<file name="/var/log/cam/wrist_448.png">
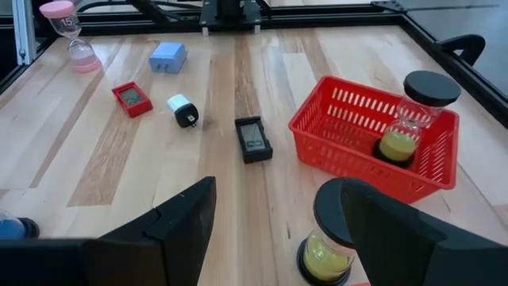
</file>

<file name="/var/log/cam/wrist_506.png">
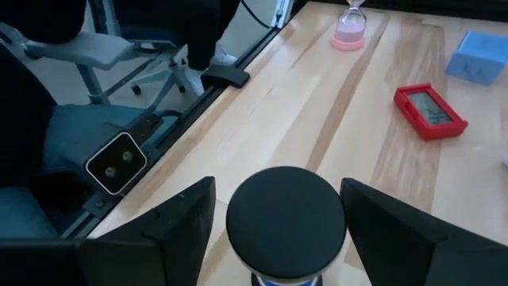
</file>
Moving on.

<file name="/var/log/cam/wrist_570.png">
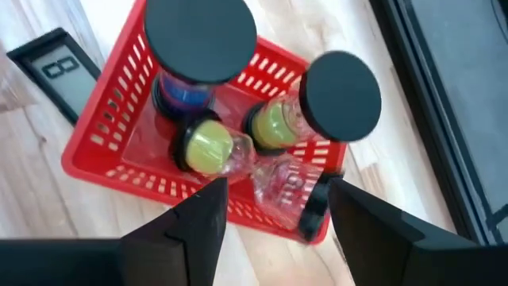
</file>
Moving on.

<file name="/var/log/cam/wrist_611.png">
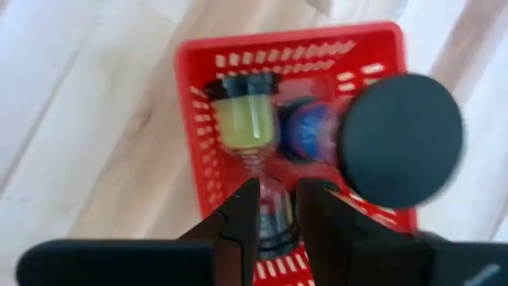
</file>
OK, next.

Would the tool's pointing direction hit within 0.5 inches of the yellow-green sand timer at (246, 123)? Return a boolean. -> False
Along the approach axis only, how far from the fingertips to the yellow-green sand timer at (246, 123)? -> Around 1.1 inches.
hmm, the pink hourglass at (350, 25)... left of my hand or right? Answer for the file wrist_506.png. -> Right.
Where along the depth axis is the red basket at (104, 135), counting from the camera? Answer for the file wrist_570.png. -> Around 5.7 inches.
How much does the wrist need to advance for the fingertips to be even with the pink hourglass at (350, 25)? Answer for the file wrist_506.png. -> Around 10.6 inches.
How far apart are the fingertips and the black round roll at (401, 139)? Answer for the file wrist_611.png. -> Around 2.0 inches.
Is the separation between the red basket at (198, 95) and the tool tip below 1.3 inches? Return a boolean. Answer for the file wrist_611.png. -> False
